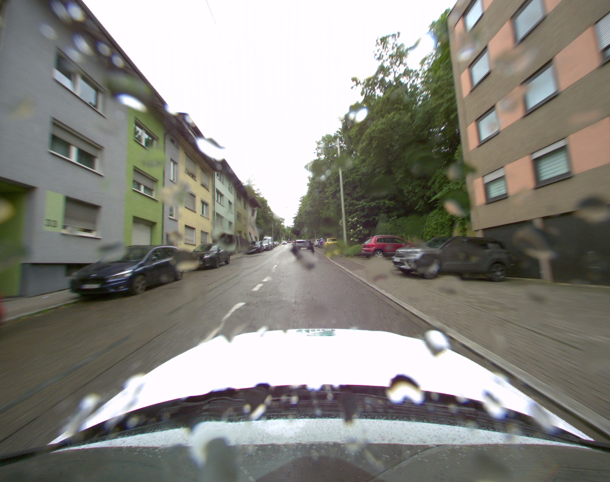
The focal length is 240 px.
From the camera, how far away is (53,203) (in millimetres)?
8659

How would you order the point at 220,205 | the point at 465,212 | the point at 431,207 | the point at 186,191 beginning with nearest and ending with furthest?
the point at 465,212
the point at 186,191
the point at 431,207
the point at 220,205

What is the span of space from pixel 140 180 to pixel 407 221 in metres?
18.8

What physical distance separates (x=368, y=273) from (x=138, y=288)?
27.9ft

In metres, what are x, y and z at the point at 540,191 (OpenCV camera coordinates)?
(8.20, -1.70, 8.12)

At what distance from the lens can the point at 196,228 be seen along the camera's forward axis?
20697 millimetres

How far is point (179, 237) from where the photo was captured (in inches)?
696

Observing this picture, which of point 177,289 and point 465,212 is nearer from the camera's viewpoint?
point 177,289

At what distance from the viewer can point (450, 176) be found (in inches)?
648

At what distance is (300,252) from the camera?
19581 millimetres

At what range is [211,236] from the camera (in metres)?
24.1

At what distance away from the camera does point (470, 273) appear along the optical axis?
28.3ft

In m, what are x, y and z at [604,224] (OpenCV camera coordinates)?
(8.35, -0.45, 6.48)

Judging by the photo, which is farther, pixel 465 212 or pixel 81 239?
pixel 465 212

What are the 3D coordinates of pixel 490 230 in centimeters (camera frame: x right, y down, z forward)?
(827, -45, 1050)

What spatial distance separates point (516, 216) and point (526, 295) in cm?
467

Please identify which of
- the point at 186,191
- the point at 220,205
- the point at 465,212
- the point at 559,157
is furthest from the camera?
the point at 220,205

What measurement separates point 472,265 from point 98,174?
1546cm

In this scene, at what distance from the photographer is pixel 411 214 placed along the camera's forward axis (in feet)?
73.2

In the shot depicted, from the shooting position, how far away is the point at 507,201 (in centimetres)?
950

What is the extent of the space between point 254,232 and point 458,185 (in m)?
38.2

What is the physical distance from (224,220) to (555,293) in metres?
27.4

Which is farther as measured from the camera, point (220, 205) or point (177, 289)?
point (220, 205)
